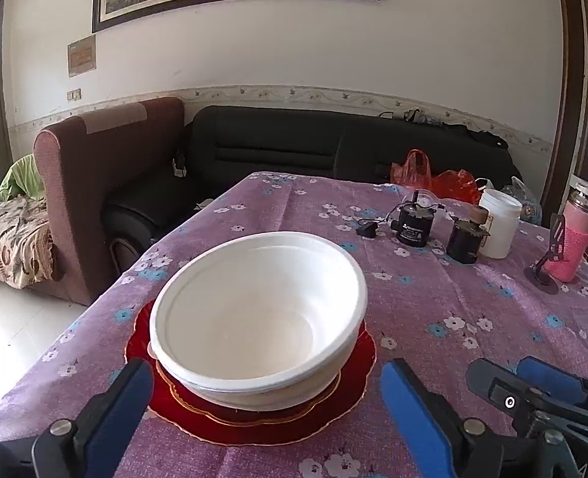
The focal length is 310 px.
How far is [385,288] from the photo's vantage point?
0.387m

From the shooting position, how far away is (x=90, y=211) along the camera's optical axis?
117.0cm

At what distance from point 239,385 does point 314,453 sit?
10.7 centimetres

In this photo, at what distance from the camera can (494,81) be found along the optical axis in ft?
4.574

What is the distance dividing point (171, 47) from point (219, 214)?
1733mm

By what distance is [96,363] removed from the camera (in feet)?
0.771

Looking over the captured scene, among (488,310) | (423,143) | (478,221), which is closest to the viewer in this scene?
(488,310)

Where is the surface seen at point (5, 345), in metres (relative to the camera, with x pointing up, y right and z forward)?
(-0.496, -1.464, 1.015)

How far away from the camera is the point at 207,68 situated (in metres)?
1.668

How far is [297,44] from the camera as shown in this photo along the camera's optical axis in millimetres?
1540

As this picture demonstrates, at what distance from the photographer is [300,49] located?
5.090ft

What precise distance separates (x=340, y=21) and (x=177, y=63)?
1.015m

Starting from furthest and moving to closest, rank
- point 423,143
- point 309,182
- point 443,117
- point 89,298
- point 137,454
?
point 443,117 → point 423,143 → point 89,298 → point 309,182 → point 137,454

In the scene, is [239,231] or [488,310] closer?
[488,310]

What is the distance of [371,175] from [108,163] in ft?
4.046

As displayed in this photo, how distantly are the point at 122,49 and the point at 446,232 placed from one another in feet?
7.354

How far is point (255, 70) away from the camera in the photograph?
5.394ft

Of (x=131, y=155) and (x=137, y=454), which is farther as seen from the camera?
(x=131, y=155)

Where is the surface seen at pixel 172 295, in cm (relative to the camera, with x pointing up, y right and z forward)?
(-4.3, -9.5, 22.8)

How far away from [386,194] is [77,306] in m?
1.564

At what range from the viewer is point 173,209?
134.0cm

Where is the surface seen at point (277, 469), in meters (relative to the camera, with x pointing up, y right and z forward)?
(-0.164, -0.009, 0.181)
